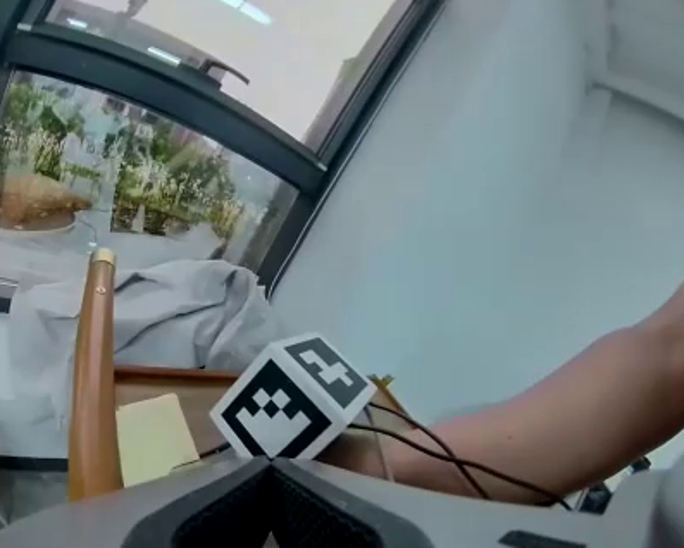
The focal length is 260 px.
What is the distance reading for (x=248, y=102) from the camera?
605 millimetres

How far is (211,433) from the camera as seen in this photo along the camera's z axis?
0.799 ft

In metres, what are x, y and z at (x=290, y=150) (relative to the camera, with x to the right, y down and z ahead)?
(-0.125, -0.340, 0.697)

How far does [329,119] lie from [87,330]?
835 mm

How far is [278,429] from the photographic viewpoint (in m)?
0.124

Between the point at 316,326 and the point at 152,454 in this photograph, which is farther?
the point at 316,326

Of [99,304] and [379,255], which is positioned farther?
[379,255]

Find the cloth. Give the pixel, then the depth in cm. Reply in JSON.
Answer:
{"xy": [154, 435], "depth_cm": 16.6}

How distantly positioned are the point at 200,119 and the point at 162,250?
0.437 metres

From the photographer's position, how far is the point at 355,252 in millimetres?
717

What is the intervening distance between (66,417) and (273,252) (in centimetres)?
74.0

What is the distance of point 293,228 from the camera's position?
2.711 ft

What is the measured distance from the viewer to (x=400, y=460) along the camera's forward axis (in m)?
0.146

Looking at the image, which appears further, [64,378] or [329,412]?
[64,378]

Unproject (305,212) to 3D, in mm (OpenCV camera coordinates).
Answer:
(-105, -190, 813)

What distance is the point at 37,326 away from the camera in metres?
0.317

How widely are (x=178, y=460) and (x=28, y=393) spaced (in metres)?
0.466

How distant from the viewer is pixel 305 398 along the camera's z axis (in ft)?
0.423
